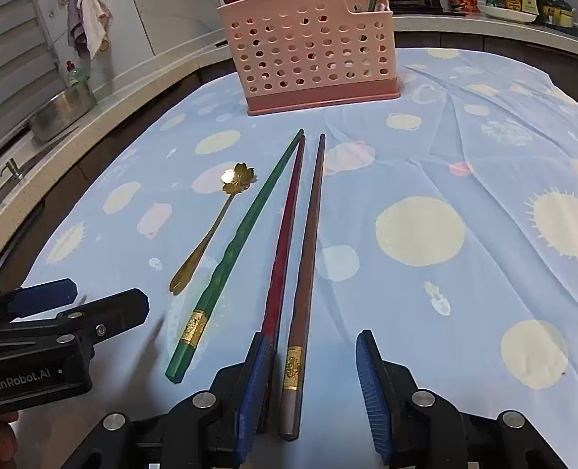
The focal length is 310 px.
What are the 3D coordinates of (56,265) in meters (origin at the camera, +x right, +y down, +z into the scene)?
(-0.240, 0.024, 0.249)

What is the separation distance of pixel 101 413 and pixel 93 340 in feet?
0.18

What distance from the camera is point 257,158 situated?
26.9 cm

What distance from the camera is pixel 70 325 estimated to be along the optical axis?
0.10m

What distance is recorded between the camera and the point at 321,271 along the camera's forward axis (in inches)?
6.27

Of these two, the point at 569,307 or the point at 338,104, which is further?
the point at 338,104

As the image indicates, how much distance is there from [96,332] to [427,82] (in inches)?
16.54

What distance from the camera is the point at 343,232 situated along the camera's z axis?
176 millimetres

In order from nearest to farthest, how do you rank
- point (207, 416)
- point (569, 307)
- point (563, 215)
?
point (207, 416) → point (569, 307) → point (563, 215)

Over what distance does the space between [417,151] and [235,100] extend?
1.019 feet

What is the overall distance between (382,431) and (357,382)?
0.04 metres

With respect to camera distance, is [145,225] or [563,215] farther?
[145,225]

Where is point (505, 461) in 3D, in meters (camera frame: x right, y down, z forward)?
(0.051, 0.053, 0.044)

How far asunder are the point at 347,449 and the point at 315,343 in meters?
0.05

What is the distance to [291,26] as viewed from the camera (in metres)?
0.27

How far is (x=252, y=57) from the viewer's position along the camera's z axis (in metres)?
0.31

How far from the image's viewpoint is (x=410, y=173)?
0.20 metres

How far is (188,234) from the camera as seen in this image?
21.4 centimetres

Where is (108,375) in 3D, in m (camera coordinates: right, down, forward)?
(-0.107, 0.078, 0.143)

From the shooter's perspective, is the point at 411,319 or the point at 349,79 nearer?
the point at 411,319

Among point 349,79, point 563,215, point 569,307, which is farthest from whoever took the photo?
point 349,79

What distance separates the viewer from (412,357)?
0.11m

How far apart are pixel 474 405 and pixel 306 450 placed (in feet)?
0.23
